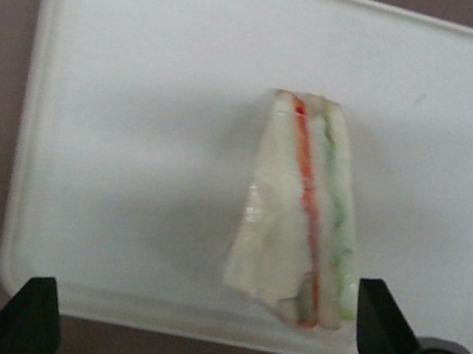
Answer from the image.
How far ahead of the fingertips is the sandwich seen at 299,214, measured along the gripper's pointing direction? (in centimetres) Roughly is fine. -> About 18cm.
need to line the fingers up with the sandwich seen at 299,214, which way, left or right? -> Going by the photo, right.
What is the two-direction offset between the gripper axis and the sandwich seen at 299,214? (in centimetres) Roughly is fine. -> It's 5cm to the right and 4cm down in the gripper's frame.
